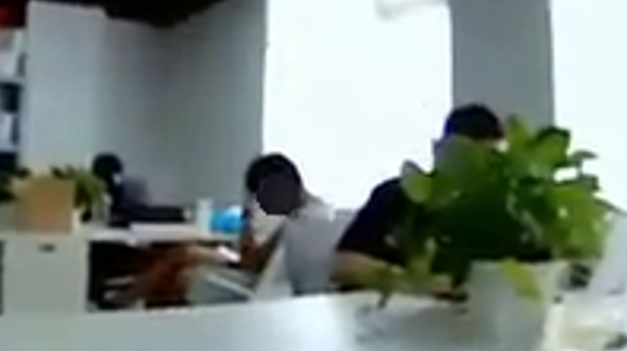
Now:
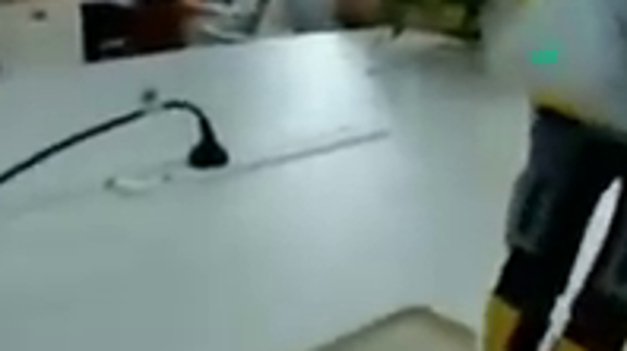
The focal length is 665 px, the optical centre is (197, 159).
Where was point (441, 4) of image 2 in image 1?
[428, 274]
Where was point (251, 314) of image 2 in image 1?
out of view
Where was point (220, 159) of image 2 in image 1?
out of view
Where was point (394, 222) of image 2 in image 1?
out of view
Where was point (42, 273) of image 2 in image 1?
out of view
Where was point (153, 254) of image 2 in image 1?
out of view
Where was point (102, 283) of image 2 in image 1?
out of view
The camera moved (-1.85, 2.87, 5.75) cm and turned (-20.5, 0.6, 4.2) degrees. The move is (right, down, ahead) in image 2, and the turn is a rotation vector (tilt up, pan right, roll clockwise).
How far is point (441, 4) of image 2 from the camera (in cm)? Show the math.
In image 1: (428, 274)
Lens distortion: too large to triangulate
Depth by eye: about 100.5 cm
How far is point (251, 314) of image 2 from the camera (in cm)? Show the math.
In image 1: out of view, so can't triangulate
Depth by eye: about 34.9 cm
